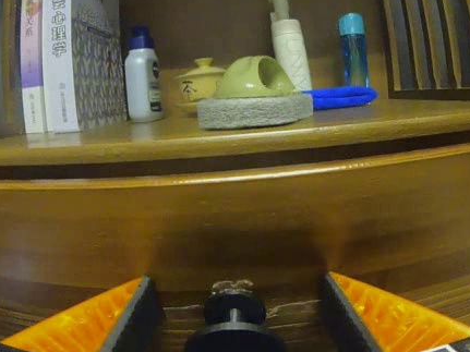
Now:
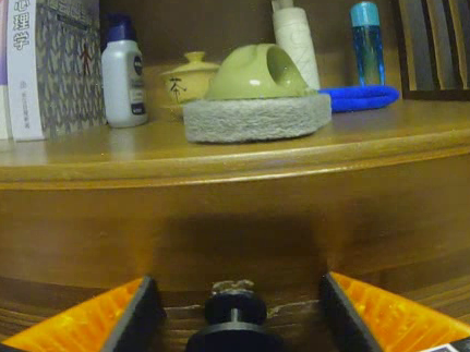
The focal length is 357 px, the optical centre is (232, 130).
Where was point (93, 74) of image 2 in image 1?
[116, 77]
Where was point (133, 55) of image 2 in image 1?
[151, 60]
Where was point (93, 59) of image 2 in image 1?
[115, 63]
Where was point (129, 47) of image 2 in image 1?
[148, 54]
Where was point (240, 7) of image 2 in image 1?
[244, 17]
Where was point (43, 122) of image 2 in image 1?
[78, 117]
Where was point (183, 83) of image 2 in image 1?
[194, 85]
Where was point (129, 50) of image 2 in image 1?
[148, 57]
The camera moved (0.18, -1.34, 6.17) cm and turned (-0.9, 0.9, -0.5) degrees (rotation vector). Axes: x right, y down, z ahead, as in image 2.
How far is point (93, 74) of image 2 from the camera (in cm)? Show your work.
Same point in image 1: (116, 77)
Lens distortion: too large to triangulate
Depth by eye ≈ 43.0 cm
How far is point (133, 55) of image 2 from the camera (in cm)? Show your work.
Same point in image 1: (151, 60)
Lens distortion: too large to triangulate
Depth by eye ≈ 39.7 cm
